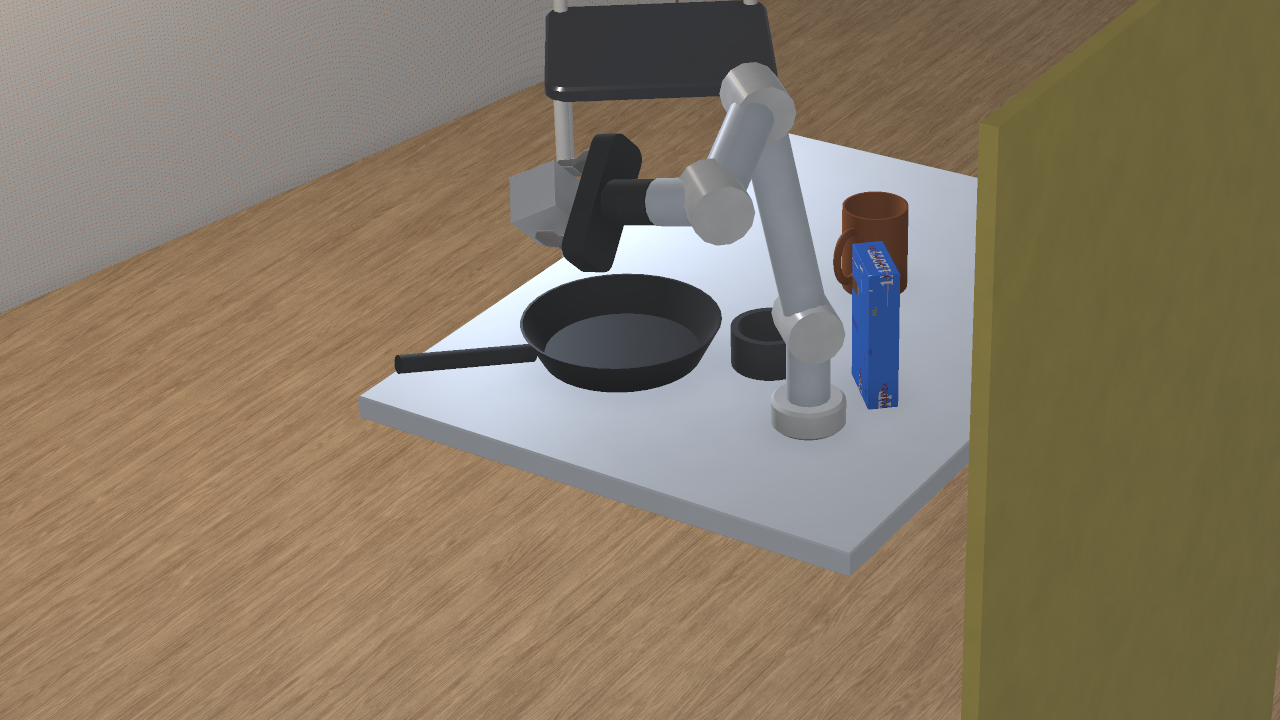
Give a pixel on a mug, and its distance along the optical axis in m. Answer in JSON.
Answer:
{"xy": [872, 226], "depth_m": 3.300}

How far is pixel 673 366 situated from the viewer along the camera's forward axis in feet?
10.331

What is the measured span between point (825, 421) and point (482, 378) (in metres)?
0.428

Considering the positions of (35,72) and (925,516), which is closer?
(925,516)

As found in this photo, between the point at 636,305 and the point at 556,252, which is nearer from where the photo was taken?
the point at 636,305

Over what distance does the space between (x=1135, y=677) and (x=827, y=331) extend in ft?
1.985

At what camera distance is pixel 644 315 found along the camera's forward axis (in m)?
3.322

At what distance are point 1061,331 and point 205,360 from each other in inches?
106.57

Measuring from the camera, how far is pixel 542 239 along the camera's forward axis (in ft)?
9.388

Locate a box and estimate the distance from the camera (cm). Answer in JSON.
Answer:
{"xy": [875, 324], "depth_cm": 305.8}

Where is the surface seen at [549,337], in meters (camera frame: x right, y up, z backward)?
(-0.109, 0.027, -3.276)

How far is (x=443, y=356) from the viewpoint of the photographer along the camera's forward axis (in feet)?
10.244

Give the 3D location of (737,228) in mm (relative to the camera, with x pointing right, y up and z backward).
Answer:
(98, 133, -2742)

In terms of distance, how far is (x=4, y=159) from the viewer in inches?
206.54

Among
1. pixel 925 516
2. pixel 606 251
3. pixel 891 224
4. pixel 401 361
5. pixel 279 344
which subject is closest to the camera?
pixel 606 251

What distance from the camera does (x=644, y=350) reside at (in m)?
3.244

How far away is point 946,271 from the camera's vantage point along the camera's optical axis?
340.7cm

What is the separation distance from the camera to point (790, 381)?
3.048m

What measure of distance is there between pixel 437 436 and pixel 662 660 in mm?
1217
